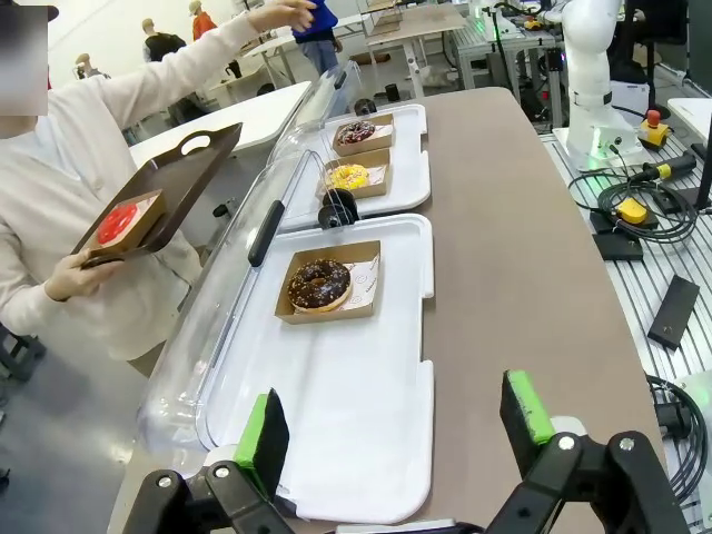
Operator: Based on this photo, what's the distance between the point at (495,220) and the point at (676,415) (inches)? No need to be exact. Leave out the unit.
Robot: 16
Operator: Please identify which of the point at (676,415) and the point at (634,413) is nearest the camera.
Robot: point at (634,413)
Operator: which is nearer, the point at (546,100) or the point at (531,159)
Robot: point at (531,159)
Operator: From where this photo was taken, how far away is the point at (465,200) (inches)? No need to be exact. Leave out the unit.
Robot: 26
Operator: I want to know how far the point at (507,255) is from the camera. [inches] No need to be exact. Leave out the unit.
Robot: 22
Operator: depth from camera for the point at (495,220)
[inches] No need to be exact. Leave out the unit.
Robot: 24
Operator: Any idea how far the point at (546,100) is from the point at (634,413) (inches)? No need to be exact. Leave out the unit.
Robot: 104
